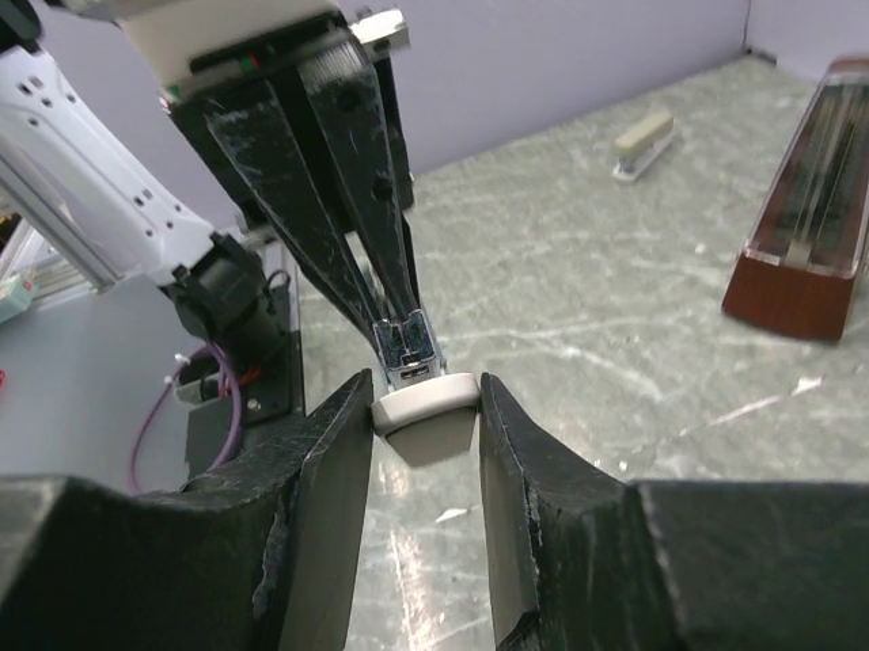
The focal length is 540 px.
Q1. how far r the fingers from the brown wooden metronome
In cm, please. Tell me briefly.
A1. Estimated at 39.4cm.

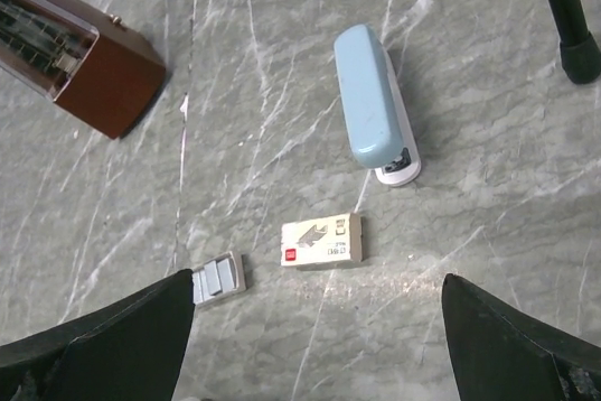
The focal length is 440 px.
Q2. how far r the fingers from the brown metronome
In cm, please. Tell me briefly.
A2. Estimated at 37.0cm.

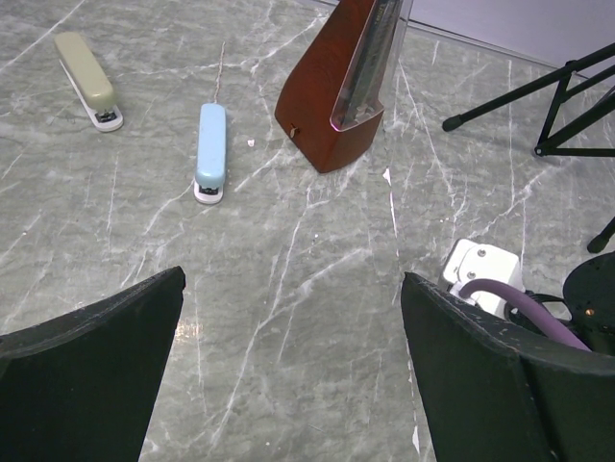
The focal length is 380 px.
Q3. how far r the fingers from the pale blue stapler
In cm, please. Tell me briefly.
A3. Estimated at 24.1cm.

